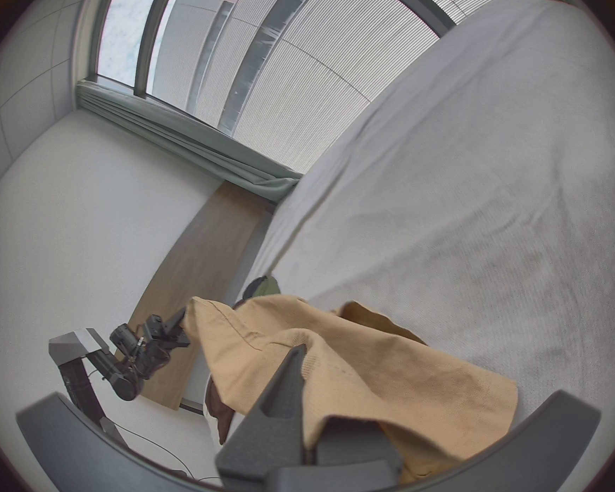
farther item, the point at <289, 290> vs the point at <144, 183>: The point at <144, 183>
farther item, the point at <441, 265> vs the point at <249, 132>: The point at <249, 132>
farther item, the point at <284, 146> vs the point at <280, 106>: The point at <284, 146>
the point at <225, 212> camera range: 120.4 cm
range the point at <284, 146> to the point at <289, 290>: 107.8 cm
